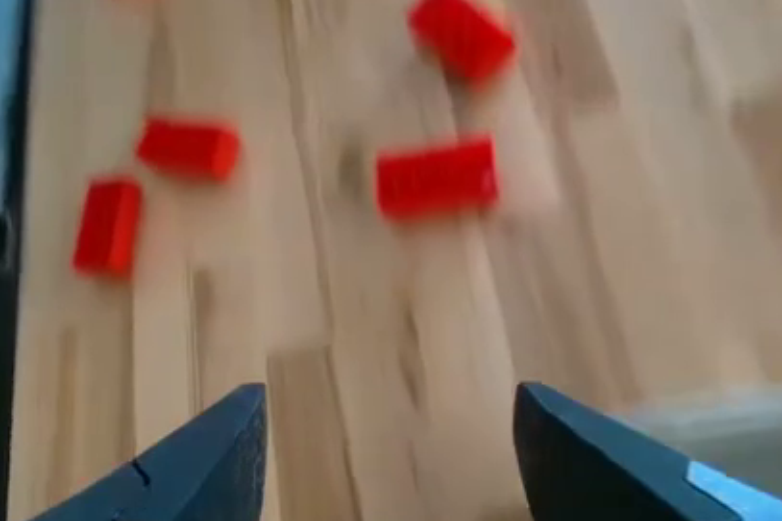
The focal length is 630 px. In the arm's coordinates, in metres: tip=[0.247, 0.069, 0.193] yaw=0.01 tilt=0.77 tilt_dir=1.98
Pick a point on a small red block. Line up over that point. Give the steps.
Small red block: pixel (187, 147)
Where the gripper would land: (520, 478)
Gap right in the image ≈ -0.182 m
Gap up in the image ≈ 0.204 m
Image right, in the arm's axes = (cos(yaw), sin(yaw)) = (cos(0.01), sin(0.01)) = (1.000, 0.010)
Image up, in the arm's axes = (-sin(yaw), cos(yaw)) = (-0.010, 1.000)
Move = gap right · image right + gap up · image up = -0.182 · (1.000, 0.010) + 0.204 · (-0.010, 1.000) = (-0.184, 0.202) m
New position = tip + move = (0.247, 0.069) + (-0.184, 0.202) = (0.063, 0.271) m
Length of the move = √((-0.184)² + 0.202²) = 0.273 m
Lined up to begin with (within 0.02 m)? 0.273 ≥ 0.02, so no
